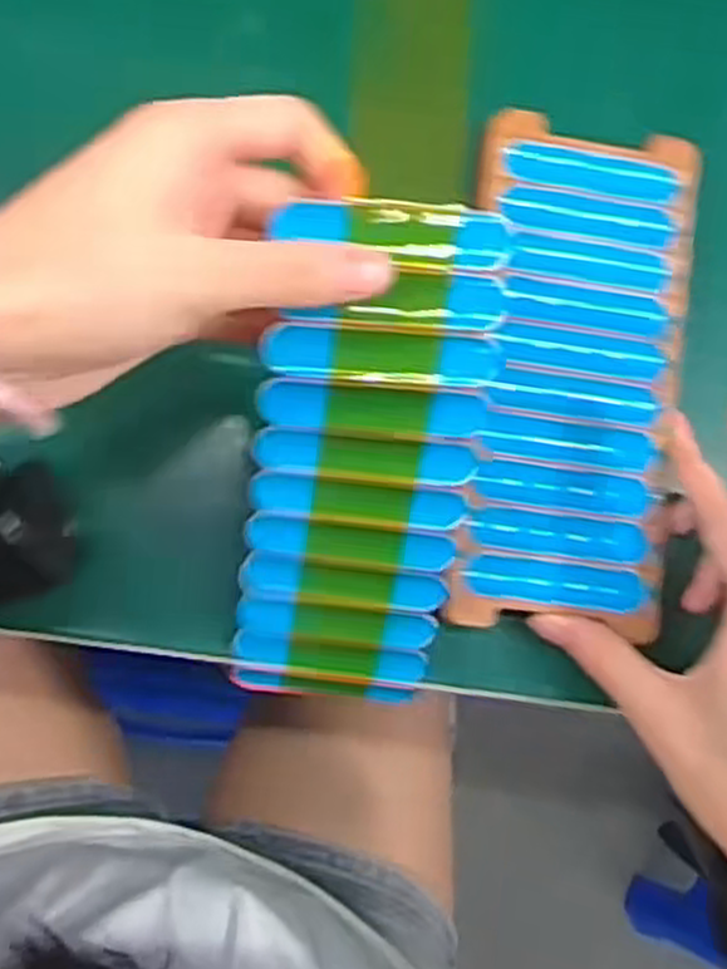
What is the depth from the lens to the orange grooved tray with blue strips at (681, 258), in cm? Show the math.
Edges: (527, 109), (483, 628)
True size parallel to the image plane ≈ 17.8 cm
Apparent size = sqrt((527 - 483)^2 + (628 - 109)^2) = 521 px
Focal length ≈ 1000 px
Distance = focal length * true size / apparent size = 1000 * 17.8 / 521 = 34.2 cm
